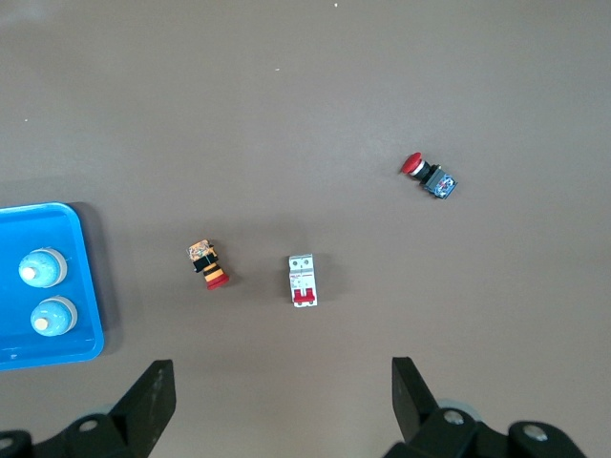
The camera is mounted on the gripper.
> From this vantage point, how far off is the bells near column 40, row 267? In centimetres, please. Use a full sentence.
From the lens, the bells near column 40, row 267 is about 56.5 centimetres away.
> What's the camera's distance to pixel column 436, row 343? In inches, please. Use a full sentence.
Along the camera's viewing axis, pixel column 436, row 343 is 24.3 inches out.
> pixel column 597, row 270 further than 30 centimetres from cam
yes
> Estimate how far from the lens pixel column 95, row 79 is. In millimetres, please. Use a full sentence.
From where the picture was taken, pixel column 95, row 79 is about 569 millimetres away.
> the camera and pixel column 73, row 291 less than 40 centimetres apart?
no
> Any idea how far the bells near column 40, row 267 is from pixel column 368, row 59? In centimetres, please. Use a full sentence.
The estimated distance from pixel column 368, row 59 to the bells near column 40, row 267 is 59.5 centimetres.
